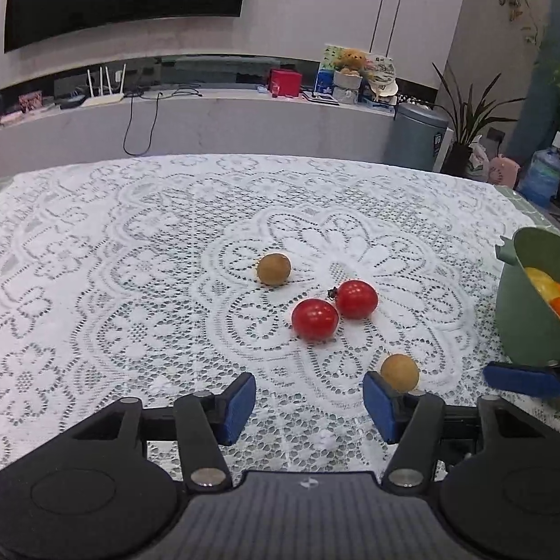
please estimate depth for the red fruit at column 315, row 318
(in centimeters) 22.9 centimetres.
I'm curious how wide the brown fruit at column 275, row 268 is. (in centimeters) 2.7 centimetres.
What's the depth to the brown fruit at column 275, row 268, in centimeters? 26.5 centimetres.
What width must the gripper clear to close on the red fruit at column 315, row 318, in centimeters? 3.3 centimetres.
